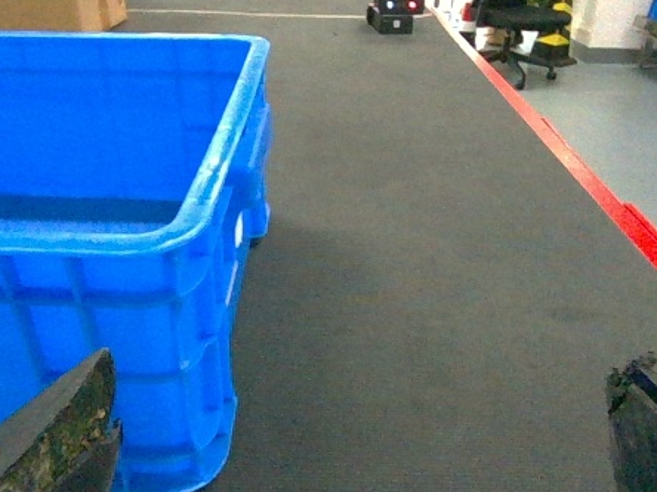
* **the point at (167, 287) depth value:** 0.24 metres
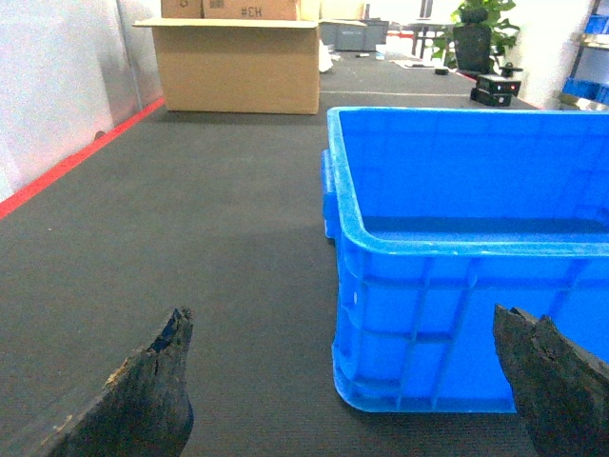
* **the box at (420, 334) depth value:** 0.27 metres
